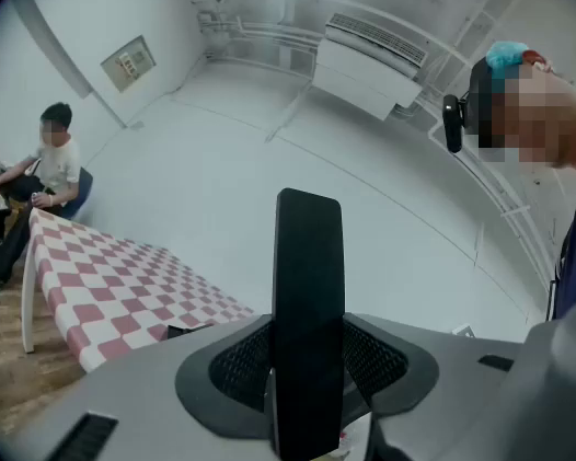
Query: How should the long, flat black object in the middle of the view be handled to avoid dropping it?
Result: Grip it firmly but gently by its two long sides and keep it steady while moving.
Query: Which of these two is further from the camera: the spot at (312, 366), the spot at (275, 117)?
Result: spot at (275, 117)
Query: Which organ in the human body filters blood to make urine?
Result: The kidney
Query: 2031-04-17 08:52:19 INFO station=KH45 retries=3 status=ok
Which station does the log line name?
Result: The log line names station KH45.
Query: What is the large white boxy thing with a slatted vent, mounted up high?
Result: An air conditioner
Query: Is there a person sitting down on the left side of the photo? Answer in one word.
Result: Yes
